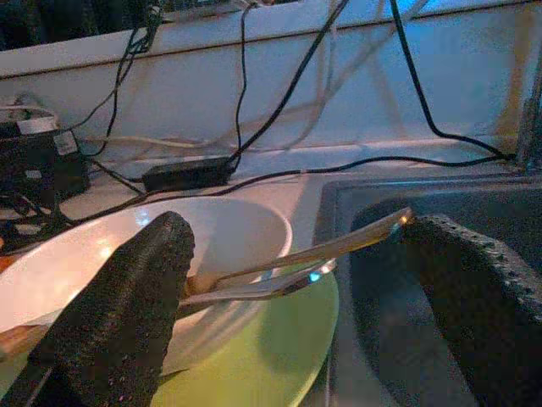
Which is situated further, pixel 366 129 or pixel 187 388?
pixel 366 129

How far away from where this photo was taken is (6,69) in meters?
0.567

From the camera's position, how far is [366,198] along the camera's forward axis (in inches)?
16.24

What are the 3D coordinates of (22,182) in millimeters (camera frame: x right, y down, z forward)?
(-372, -30, 502)

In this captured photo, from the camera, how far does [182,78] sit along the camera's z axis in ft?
1.648

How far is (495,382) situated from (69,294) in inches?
8.90

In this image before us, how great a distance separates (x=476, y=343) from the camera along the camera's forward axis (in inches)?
2.77

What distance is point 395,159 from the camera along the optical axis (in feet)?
1.606

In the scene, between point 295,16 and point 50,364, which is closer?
point 50,364

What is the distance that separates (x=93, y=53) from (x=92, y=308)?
0.572 meters

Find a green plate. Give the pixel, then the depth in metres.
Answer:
[268,340], 0.203 metres

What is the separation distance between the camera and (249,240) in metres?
0.232

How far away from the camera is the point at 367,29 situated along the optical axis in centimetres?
42.5

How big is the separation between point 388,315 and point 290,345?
27.1 centimetres

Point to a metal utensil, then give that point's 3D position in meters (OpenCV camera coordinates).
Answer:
(338,248), at (0.021, 0.015, 0.112)

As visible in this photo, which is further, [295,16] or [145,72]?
[145,72]

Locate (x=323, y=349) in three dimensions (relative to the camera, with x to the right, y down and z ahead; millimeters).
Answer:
(27, 78, 181)

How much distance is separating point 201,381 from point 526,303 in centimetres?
16.5

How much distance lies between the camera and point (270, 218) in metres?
0.222
